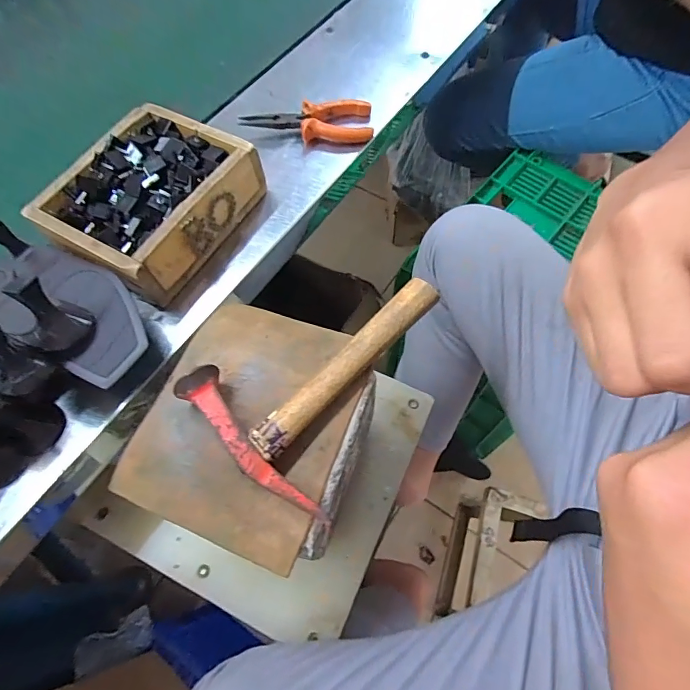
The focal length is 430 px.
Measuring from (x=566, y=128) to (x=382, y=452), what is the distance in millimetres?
625

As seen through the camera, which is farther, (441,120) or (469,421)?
(469,421)

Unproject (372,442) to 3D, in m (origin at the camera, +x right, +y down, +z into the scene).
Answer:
(0.030, 0.106, 0.466)

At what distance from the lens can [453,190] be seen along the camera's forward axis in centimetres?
116.6

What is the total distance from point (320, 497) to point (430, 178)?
1067 mm

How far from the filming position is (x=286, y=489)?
11.27 inches

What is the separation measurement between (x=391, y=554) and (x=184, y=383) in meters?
0.867

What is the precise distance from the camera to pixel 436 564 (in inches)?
39.36

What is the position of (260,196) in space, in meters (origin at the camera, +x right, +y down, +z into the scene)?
(-0.093, -0.165, 0.474)

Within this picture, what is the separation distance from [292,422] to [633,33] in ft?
2.649

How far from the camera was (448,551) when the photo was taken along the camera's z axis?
1.017 metres

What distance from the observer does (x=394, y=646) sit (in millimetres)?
362

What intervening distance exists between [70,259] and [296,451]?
27.1 cm

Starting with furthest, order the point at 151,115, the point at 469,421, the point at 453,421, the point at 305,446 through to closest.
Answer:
the point at 469,421 → the point at 453,421 → the point at 151,115 → the point at 305,446

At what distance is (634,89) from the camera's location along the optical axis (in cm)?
65.8

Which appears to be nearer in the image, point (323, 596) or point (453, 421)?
point (323, 596)

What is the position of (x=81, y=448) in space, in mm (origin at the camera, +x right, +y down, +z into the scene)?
(-226, 89, 368)

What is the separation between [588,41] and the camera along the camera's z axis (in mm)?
697

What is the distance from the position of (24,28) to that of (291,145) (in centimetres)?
59.7

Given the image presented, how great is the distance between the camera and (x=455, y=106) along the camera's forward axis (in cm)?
78.6

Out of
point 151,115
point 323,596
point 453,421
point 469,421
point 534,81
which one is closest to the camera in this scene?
point 323,596

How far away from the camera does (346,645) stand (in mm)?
368
